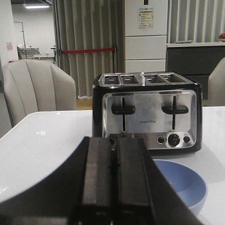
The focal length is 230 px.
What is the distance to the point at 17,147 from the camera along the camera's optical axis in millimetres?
629

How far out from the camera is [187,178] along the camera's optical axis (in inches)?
15.88

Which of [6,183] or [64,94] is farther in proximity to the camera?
[64,94]

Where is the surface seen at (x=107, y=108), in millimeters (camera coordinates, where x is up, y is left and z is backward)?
(10, 12, -513)

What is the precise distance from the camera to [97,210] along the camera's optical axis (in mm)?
72

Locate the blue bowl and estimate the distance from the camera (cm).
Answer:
(183, 185), 40.6 cm

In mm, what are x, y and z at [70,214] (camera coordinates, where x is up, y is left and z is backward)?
(-27, 11, -64)

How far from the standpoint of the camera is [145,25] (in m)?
3.288

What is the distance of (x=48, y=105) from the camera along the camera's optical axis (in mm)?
1626

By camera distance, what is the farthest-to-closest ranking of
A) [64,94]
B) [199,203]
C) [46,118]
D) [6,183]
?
[64,94] → [46,118] → [6,183] → [199,203]

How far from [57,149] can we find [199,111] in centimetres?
37.0

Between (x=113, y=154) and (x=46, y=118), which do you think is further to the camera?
(x=46, y=118)

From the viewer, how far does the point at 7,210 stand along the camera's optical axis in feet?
0.205

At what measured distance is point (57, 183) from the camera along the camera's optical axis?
0.256 feet

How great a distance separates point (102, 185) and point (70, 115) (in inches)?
31.89

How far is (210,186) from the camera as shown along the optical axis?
449 mm

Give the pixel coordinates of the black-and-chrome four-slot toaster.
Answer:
(147, 113)

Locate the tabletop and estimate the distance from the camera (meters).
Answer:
[34,155], 0.586 meters

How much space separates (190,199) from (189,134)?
187mm

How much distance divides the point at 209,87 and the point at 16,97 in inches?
51.83
